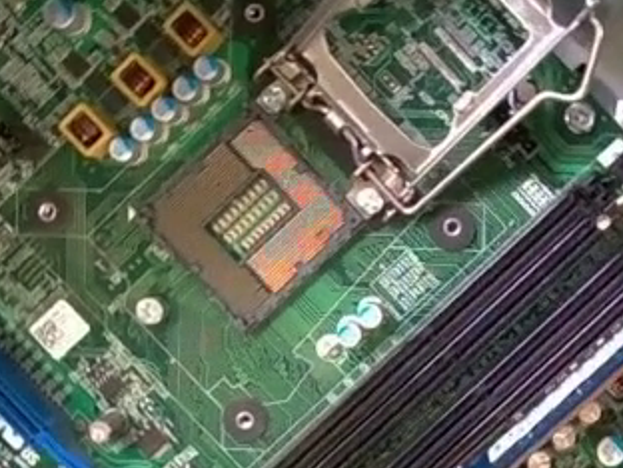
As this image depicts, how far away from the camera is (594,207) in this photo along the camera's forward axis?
0.621ft

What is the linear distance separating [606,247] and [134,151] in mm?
124

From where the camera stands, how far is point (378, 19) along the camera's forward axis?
0.206 metres

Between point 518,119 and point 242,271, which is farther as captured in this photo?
point 242,271

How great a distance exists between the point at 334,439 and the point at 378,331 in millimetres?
30

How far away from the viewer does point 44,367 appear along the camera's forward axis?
0.727 ft

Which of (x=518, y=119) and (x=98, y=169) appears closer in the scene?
(x=518, y=119)

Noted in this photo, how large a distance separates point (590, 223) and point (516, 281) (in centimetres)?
2.4

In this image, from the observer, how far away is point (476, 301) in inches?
7.82

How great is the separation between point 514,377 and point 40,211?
13.1cm

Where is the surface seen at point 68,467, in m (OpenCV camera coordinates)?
(-0.060, 0.058, 0.205)

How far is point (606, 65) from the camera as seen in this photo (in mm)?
207

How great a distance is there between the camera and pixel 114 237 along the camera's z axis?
218 mm

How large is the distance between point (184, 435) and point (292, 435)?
0.029 meters

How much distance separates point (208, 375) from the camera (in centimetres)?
21.5

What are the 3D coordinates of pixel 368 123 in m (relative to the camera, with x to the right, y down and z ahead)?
(0.015, -0.028, 0.200)

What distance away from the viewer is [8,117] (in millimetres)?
221

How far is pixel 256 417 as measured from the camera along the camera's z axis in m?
0.214

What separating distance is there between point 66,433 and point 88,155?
0.236 feet

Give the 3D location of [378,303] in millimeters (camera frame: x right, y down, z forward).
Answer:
(18, 18, 208)
